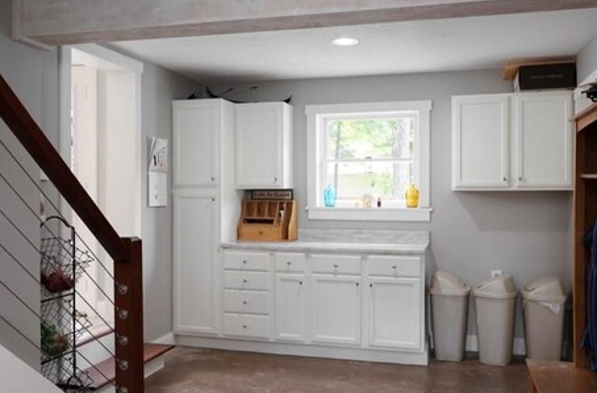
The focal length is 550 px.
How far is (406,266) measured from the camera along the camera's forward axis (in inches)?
171

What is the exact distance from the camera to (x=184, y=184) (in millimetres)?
4842

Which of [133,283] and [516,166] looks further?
[516,166]

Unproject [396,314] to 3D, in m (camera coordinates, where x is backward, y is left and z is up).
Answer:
(-4.37, -0.78, -0.95)

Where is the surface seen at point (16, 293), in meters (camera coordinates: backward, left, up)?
(-2.57, 1.34, -0.46)

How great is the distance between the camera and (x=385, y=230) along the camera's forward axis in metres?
5.00

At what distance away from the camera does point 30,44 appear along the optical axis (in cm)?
268

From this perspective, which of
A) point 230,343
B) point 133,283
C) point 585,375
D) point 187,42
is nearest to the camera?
point 133,283

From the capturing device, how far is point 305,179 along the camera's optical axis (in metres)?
5.22

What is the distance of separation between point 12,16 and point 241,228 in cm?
288

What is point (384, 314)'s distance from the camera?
4.39m

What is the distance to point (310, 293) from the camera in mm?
4566

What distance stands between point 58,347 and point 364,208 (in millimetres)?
2889

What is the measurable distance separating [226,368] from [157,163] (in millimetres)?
1774

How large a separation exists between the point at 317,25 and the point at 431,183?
282cm

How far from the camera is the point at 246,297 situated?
4713 mm

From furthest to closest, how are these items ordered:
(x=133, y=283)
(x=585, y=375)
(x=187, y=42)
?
(x=187, y=42) > (x=585, y=375) > (x=133, y=283)

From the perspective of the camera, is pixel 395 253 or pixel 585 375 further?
pixel 395 253

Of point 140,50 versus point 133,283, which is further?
point 140,50

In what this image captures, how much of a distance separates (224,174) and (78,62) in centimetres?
151

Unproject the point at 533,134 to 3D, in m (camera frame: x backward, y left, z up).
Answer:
(-4.34, -1.86, 0.49)

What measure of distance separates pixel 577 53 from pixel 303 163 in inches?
96.7

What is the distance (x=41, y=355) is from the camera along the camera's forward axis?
2.82 meters
